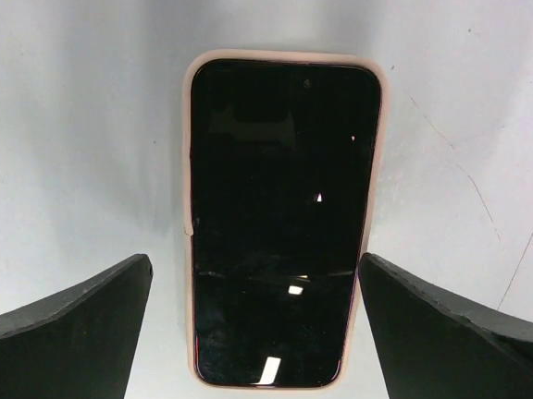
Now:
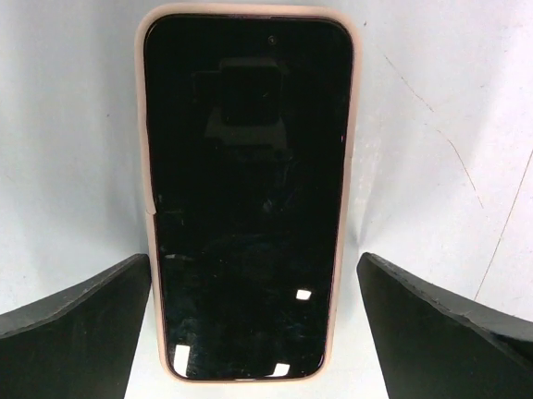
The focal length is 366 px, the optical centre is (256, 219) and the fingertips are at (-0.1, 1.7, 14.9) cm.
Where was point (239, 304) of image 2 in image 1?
[264, 318]
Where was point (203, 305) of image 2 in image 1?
[231, 317]
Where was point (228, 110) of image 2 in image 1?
[262, 144]
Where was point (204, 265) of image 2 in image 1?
[235, 282]
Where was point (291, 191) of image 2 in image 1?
[316, 218]
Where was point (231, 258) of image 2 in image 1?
[259, 277]
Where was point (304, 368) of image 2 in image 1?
[321, 379]
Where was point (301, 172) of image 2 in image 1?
[326, 201]
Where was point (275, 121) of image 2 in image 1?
[306, 155]
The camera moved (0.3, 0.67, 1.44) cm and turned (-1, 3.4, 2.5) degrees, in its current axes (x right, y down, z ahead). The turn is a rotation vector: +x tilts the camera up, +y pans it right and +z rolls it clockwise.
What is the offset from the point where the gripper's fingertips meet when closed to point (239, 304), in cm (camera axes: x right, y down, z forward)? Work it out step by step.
Same point in image 1: (264, 318)
Lens distortion: small
Without the rotation = (264, 318) rotated by (1, -3.4, -2.5) degrees = (246, 311)
Disparity in x = 246 - 239 = 7 px, too small to triangulate
Estimated depth: about 15.6 cm
Right of the camera = (x - centre x) * depth / focal length = (239 - 256) * 15.6 / 366 = -0.7 cm
Down from the camera = (y - centre y) * depth / focal length = (304 - 219) * 15.6 / 366 = 3.6 cm
Offset = (right, down, depth) - fingertips = (-0.7, 3.6, 15.6) - (-0.1, 1.7, 14.9) = (-0.6, 1.9, 0.7) cm
Between the fingers? maybe
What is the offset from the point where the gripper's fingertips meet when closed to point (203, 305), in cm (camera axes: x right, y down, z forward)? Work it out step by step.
Same point in image 1: (231, 317)
Lens distortion: small, but the parallax is too slight for a reliable depth
Estimated depth: about 15.5 cm
Right of the camera = (x - centre x) * depth / focal length = (203 - 256) * 15.5 / 366 = -2.2 cm
Down from the camera = (y - centre y) * depth / focal length = (305 - 219) * 15.5 / 366 = 3.6 cm
Offset = (right, down, depth) - fingertips = (-2.2, 3.6, 15.5) - (-0.1, 1.7, 14.9) = (-2.1, 1.9, 0.6) cm
Between the fingers? maybe
